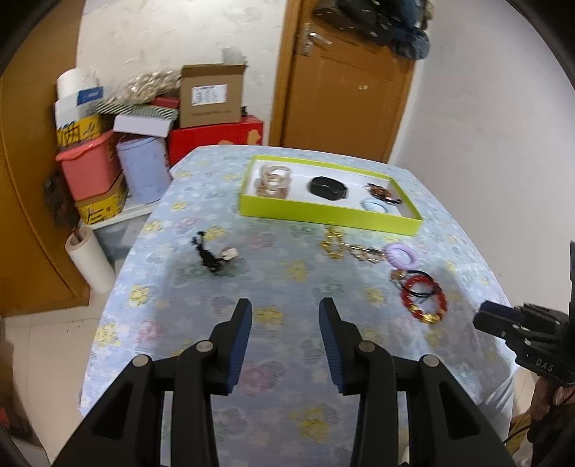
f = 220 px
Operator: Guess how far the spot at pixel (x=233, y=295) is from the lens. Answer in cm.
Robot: 20.4 centimeters.
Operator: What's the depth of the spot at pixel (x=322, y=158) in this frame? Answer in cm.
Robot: 49.4 centimeters.
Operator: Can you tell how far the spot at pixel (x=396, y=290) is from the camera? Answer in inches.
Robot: 9.1 inches.
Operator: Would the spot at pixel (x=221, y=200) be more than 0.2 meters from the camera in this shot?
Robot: Yes.
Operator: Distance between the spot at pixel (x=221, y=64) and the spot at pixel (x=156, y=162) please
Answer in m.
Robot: 0.426 meters.
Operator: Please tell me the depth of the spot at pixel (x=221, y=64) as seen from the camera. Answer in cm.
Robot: 56.1 centimeters.
